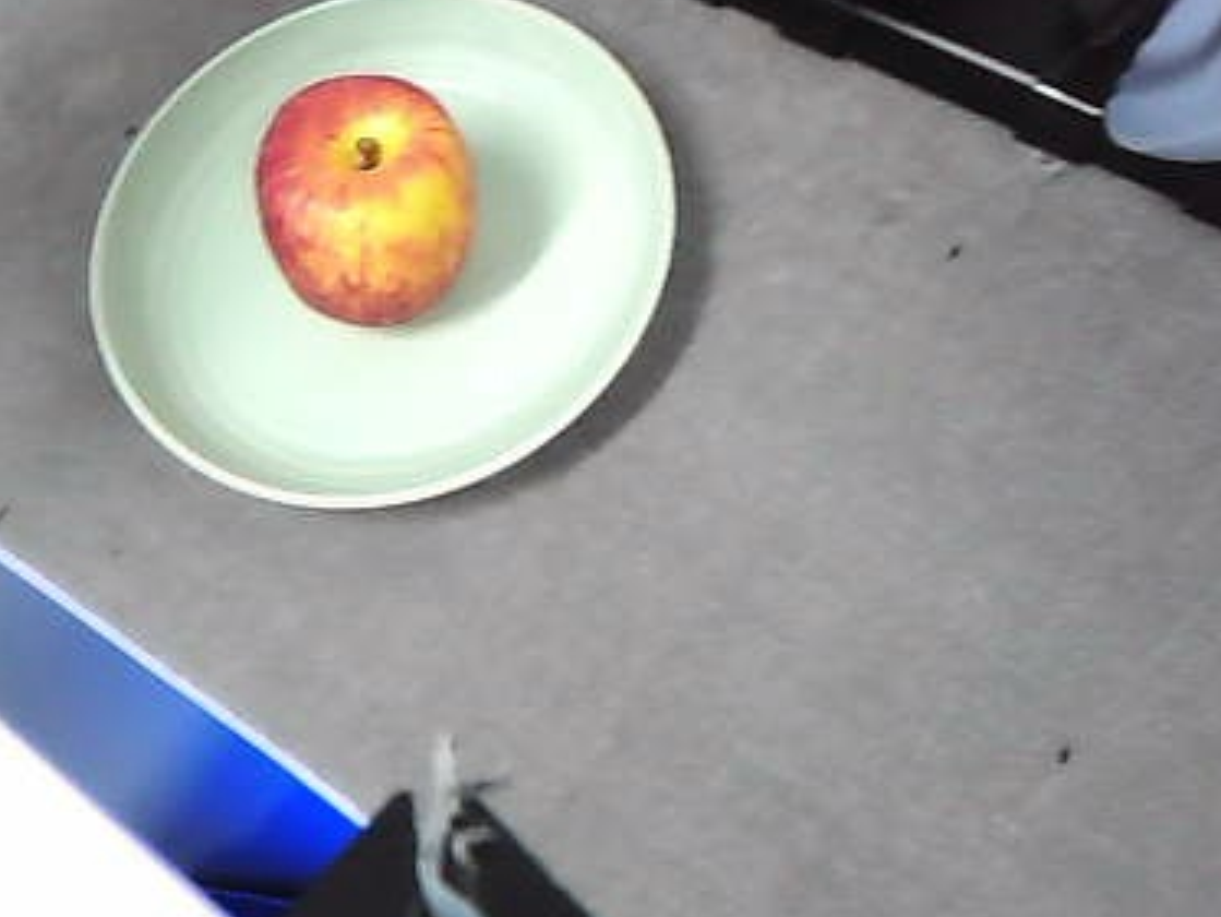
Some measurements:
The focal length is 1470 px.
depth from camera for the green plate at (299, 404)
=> 495mm
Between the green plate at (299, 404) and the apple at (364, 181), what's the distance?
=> 83mm
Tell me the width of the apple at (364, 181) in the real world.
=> 66mm
